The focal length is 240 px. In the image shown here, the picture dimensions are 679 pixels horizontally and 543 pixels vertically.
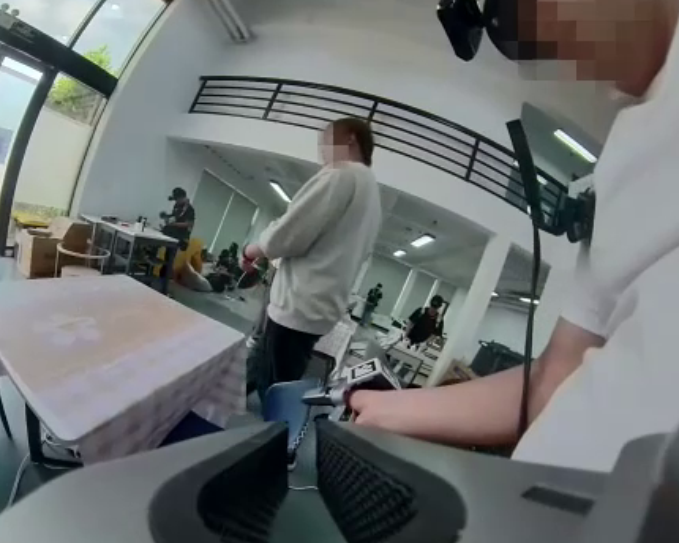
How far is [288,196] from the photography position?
17.254 feet

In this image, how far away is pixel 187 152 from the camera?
398.6cm

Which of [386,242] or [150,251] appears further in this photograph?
[386,242]

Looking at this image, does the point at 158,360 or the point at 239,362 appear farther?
the point at 239,362

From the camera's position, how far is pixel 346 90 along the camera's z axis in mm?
3248

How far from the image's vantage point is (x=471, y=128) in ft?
10.210

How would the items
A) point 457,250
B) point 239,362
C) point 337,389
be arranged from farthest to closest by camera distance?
1. point 457,250
2. point 239,362
3. point 337,389

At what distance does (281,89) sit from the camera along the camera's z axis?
3.426 meters

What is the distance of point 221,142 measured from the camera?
11.246 feet

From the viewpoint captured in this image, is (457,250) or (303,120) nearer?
(303,120)

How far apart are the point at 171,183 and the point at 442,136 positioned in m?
4.696

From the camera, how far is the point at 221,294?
473.6cm

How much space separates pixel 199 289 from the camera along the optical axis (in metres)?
4.321

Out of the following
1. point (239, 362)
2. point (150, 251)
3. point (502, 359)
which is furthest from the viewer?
point (150, 251)

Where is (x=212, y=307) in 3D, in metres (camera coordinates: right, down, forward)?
(-2.080, 0.550, 3.520)

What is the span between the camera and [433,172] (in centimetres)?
301.1

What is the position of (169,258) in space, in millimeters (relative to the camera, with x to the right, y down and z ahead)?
(-2345, -255, 2837)

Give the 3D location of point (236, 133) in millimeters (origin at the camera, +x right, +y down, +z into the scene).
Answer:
(-1570, -2276, 3398)

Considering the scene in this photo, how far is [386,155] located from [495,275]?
2.078 metres

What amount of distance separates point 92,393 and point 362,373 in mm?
515

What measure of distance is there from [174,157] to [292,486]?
523.5cm

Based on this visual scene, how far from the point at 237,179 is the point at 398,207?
13.223ft

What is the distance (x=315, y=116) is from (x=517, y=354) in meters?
3.968
